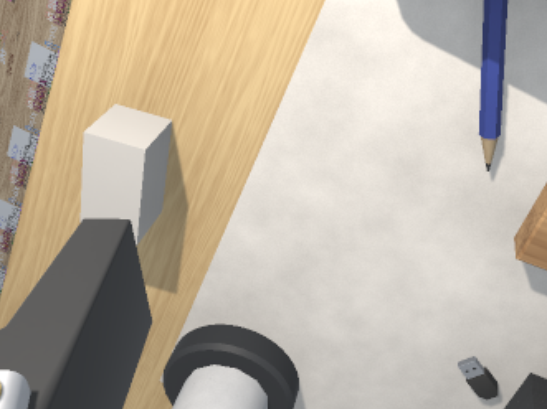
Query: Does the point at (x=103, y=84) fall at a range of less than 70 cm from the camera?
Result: Yes.
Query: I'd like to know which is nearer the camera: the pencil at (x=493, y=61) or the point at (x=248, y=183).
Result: The pencil at (x=493, y=61).
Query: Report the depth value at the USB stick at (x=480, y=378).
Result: ~41.6 cm.
